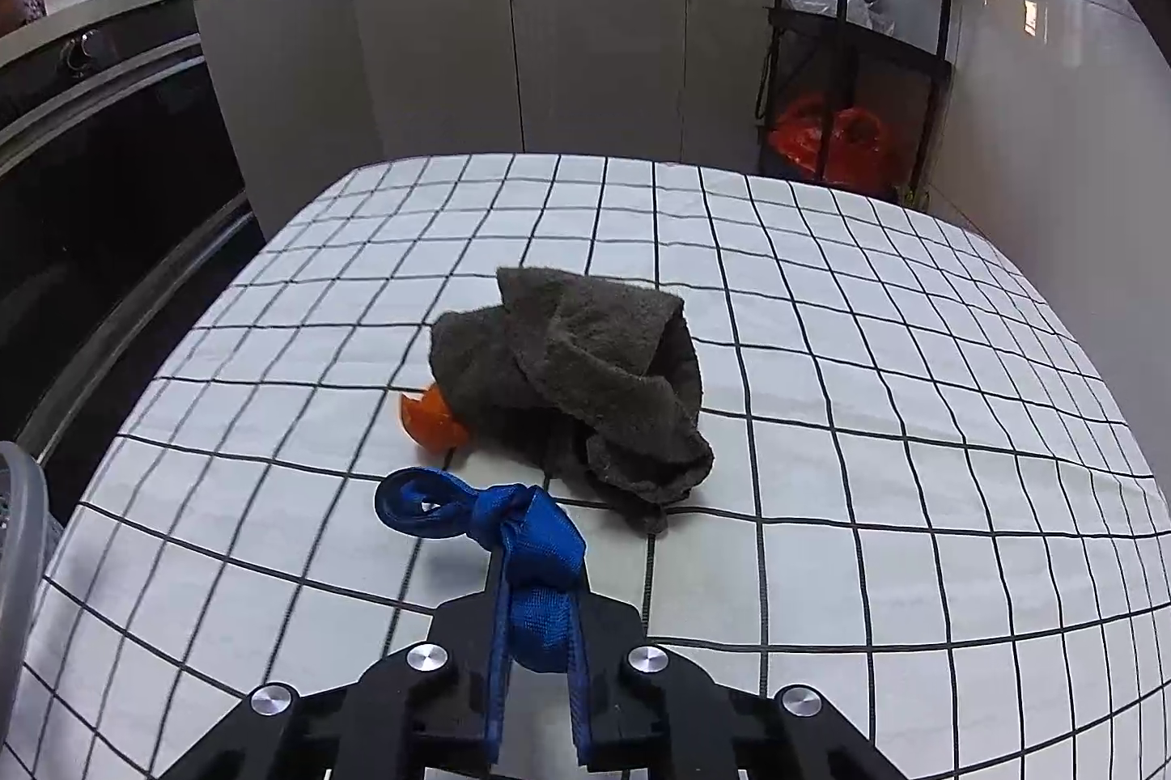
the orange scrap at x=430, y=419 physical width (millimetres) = 27
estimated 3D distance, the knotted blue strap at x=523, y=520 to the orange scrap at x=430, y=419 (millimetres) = 78
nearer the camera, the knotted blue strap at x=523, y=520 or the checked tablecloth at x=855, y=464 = knotted blue strap
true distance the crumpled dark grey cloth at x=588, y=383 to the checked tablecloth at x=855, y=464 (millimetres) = 122
